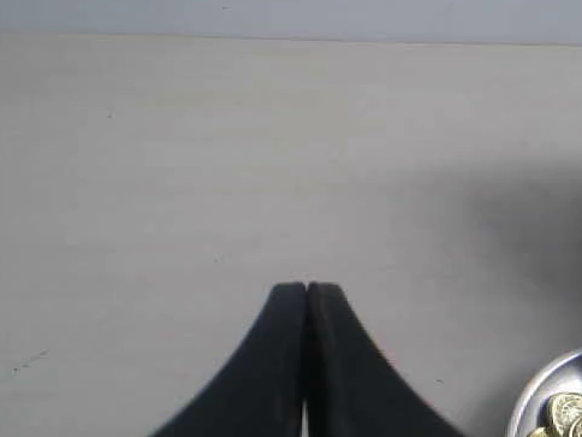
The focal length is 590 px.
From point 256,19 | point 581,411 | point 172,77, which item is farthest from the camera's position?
point 256,19

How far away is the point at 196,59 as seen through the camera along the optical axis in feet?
2.005

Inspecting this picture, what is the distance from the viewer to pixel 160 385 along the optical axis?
31.4 cm

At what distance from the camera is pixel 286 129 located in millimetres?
511

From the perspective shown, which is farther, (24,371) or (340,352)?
(24,371)

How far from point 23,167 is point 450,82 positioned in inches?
15.92

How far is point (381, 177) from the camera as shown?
46.2 cm

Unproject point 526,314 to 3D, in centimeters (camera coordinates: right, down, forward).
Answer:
(14.1, 5.7, 36.0)

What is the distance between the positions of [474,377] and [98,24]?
53.3 cm

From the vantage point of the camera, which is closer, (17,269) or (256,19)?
(17,269)

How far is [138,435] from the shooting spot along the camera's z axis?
29.4 centimetres

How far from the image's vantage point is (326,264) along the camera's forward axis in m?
0.385

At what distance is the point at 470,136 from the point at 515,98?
0.099 metres

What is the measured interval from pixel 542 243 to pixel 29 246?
342mm

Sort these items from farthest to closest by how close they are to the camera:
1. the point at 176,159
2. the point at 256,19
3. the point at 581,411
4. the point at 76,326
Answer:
1. the point at 256,19
2. the point at 176,159
3. the point at 76,326
4. the point at 581,411

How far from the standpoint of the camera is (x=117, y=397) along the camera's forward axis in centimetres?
30.9

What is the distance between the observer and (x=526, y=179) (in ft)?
1.534

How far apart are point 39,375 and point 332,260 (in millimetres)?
179

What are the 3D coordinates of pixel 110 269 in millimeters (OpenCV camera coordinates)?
(-112, 31, 376)

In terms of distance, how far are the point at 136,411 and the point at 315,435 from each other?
22.4 centimetres

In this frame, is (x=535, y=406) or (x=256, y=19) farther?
(x=256, y=19)

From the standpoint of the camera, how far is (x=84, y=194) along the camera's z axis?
43.2 cm

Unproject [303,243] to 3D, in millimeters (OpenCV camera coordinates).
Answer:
(9, 17, 399)
